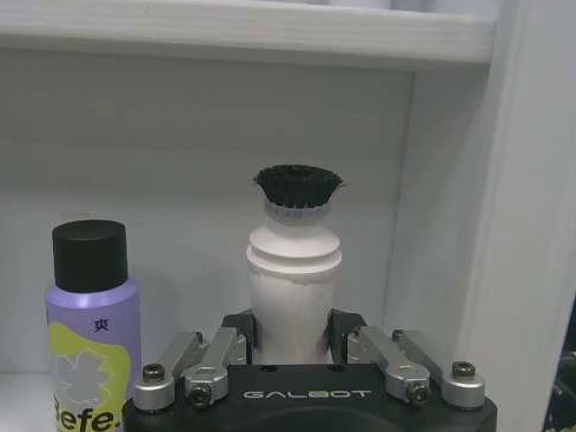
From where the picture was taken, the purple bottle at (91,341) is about 21.5 cm away.
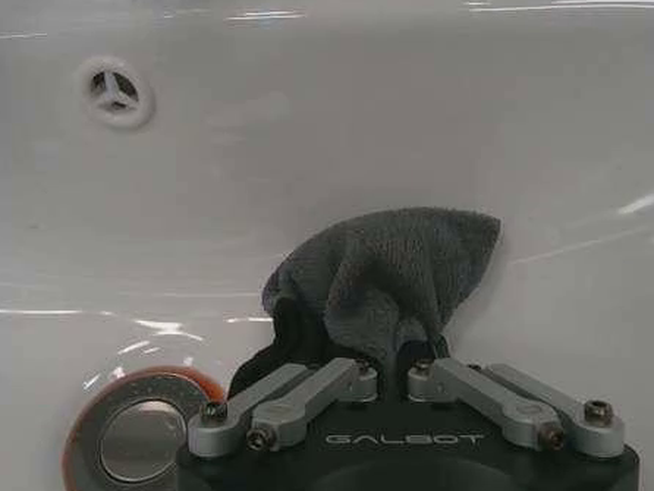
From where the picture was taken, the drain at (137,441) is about 22.7 cm away.
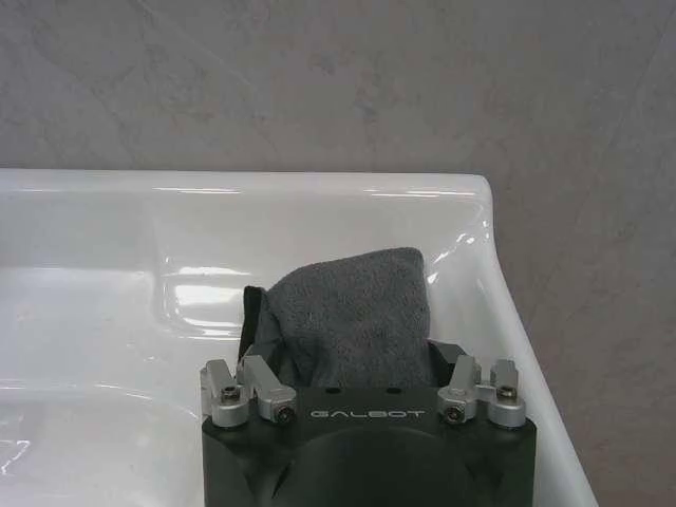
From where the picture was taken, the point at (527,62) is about 23.0 cm away.
